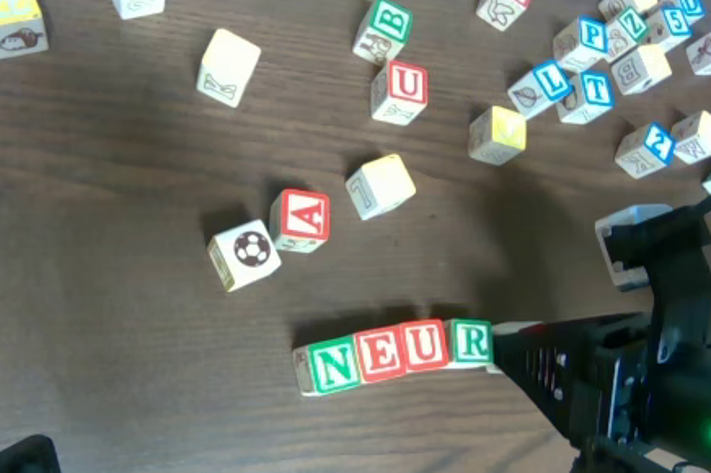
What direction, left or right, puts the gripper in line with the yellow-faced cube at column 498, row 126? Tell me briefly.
Going by the photo, right.
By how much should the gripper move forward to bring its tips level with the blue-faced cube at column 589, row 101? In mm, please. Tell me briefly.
I'd say 375 mm.
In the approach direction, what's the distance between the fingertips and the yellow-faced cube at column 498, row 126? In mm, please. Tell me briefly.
326 mm or so.
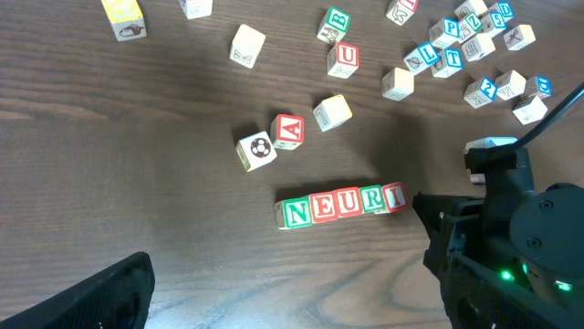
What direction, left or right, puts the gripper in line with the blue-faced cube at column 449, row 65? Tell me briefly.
Going by the photo, right.
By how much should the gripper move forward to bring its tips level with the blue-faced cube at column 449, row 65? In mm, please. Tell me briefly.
I'd say 375 mm.
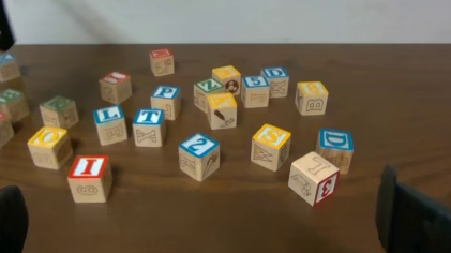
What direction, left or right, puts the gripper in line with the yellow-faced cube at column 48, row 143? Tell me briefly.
Going by the photo, left.
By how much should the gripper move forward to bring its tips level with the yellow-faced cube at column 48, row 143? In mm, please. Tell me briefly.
I'd say 218 mm.
